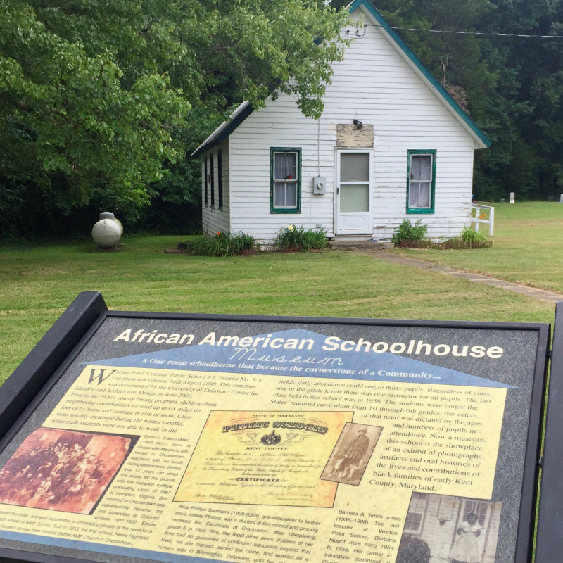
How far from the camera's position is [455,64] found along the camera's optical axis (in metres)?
51.8

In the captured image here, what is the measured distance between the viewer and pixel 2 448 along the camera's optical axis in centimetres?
249

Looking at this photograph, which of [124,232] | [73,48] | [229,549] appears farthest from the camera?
[124,232]

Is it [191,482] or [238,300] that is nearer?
[191,482]

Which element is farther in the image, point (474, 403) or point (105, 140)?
point (105, 140)

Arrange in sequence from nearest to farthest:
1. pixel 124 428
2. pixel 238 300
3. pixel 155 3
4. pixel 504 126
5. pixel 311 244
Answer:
pixel 124 428 → pixel 238 300 → pixel 155 3 → pixel 311 244 → pixel 504 126

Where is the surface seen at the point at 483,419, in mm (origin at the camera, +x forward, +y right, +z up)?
(2166, 668, -457)

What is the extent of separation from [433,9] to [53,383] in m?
55.7

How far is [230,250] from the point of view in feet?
53.6

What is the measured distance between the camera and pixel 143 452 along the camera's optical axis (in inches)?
91.0

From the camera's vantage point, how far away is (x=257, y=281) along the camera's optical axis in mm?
10867

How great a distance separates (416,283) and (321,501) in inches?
337

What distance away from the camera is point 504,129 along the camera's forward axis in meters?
55.9

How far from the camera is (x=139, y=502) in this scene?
215cm

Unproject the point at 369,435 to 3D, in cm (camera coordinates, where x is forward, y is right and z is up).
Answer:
(221, 30, -52)

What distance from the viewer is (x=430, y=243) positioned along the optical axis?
17438mm

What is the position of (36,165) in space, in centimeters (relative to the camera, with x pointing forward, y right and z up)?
(1647, -614, 291)

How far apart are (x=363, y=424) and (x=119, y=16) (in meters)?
12.0

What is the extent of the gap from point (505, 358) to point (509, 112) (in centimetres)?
5951

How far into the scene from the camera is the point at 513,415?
2156mm

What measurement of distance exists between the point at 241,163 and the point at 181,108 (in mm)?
4805

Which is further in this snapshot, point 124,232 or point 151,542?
point 124,232

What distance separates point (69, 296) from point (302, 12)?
879cm
